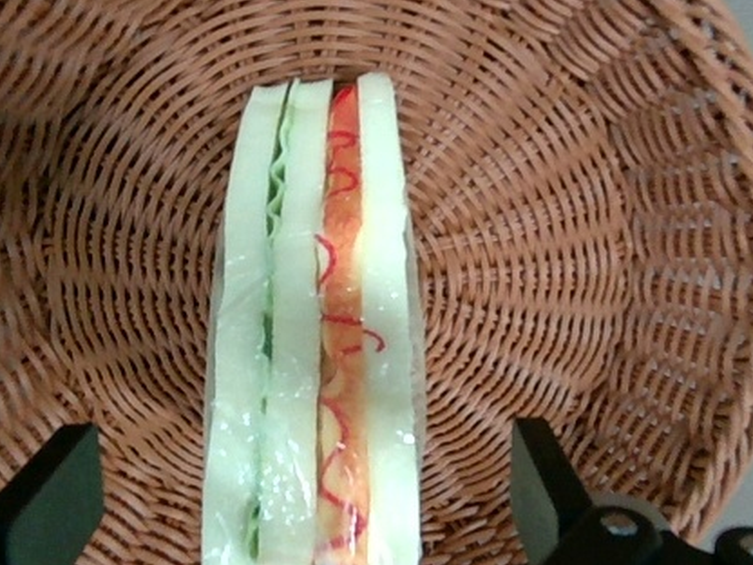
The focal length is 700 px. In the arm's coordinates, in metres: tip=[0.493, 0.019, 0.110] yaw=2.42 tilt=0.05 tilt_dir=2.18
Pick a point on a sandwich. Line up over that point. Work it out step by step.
Sandwich: at (312, 350)
Where the gripper would land: (349, 419)
Error right in the image ≈ -0.010 m
Error up in the image ≈ 0.013 m
Image right, in the arm's axes = (cos(yaw), sin(yaw)) = (cos(2.42), sin(2.42)) = (-0.751, 0.661)
Image up, in the arm's axes = (-sin(yaw), cos(yaw)) = (-0.661, -0.751)
Move = error right * image right + error up * image up = -0.010 * (-0.751, 0.661) + 0.013 * (-0.661, -0.751) = (-0.001, -0.016) m
Goal = tip + move = (0.493, 0.019) + (-0.001, -0.016) = (0.492, 0.003) m
Distance to move = sqrt((-0.001)^2 + (-0.016)^2) = 0.016 m
Lined up before moving (within 0.02 m)? 0.016 < 0.02, so yes
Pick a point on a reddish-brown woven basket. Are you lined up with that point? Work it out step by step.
Reddish-brown woven basket: at (614, 124)
Where the gripper would land: (349, 419)
Error right in the image ≈ 0.093 m
Error up in the image ≈ 0.063 m
Image right, in the arm's axes = (cos(yaw), sin(yaw)) = (cos(2.42), sin(2.42)) = (-0.751, 0.661)
Image up, in the arm's axes = (-sin(yaw), cos(yaw)) = (-0.661, -0.751)
Move = error right * image right + error up * image up = 0.093 * (-0.751, 0.661) + 0.063 * (-0.661, -0.751) = (-0.111, 0.014) m
Goal = tip + move = (0.493, 0.019) + (-0.111, 0.014) = (0.382, 0.033) m
Distance to move = sqrt((-0.111)^2 + 0.014^2) = 0.112 m
Lined up (within 0.02 m)? 0.112 >= 0.02, so no
